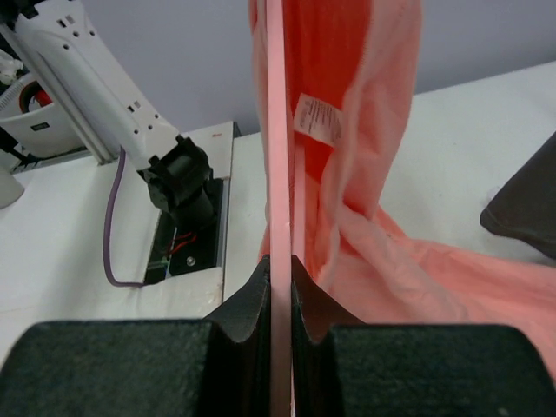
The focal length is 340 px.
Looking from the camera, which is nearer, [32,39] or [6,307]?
[32,39]

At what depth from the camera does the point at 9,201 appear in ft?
2.403

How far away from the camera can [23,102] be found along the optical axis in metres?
0.913

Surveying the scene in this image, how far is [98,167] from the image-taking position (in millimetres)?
761

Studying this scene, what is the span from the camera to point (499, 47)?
0.683 meters

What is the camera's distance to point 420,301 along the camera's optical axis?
0.354 meters

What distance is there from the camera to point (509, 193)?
329 mm

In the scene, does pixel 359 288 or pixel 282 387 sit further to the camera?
pixel 359 288

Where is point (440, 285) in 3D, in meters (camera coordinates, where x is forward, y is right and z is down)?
(0.364, 0.167, 0.076)

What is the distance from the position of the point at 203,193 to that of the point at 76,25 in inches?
9.85

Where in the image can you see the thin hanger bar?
[278,130]

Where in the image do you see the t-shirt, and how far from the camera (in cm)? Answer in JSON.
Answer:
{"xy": [391, 261], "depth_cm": 36.3}

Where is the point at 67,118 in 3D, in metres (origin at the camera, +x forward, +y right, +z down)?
(0.691, -0.445, -0.195)

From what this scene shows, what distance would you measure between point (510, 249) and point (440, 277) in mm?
117

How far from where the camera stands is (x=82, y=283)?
527 millimetres

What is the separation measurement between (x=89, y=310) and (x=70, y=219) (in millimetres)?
245

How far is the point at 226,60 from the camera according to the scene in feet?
2.206

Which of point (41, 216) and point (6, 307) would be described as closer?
point (6, 307)

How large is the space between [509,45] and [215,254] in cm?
70.6
